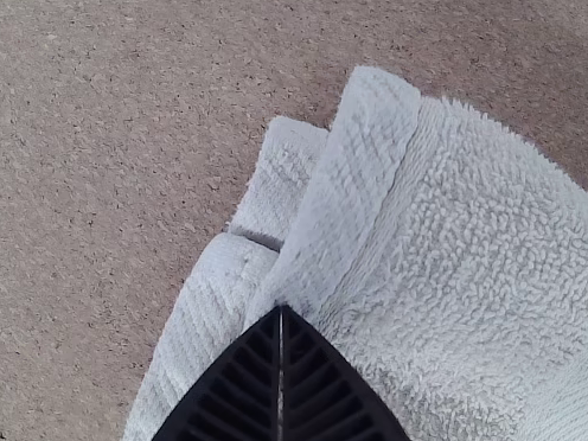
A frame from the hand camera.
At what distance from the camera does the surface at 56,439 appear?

16.1 centimetres

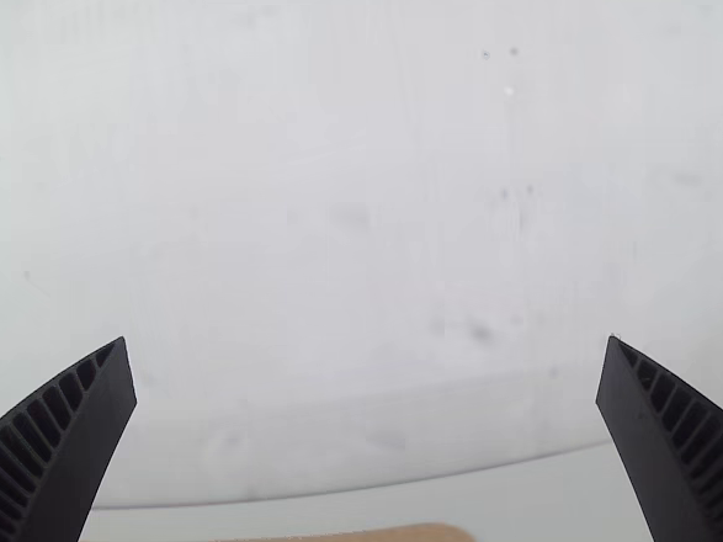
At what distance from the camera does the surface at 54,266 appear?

76.5 centimetres

